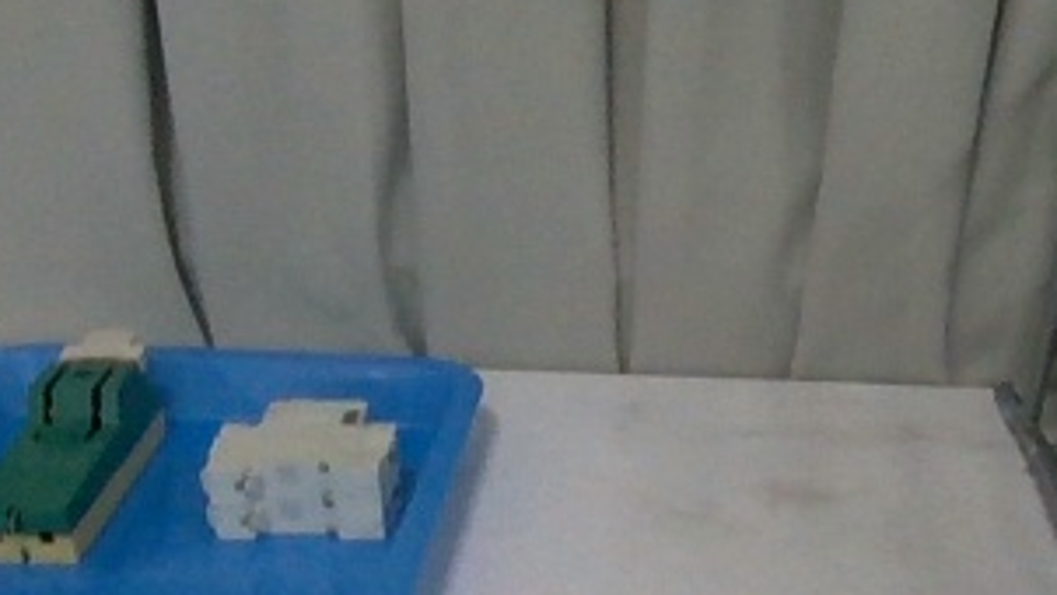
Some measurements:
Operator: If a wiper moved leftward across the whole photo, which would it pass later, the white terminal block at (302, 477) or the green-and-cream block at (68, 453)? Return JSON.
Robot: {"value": "the green-and-cream block"}
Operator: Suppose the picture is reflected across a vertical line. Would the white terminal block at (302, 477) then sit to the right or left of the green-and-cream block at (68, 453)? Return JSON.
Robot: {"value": "left"}
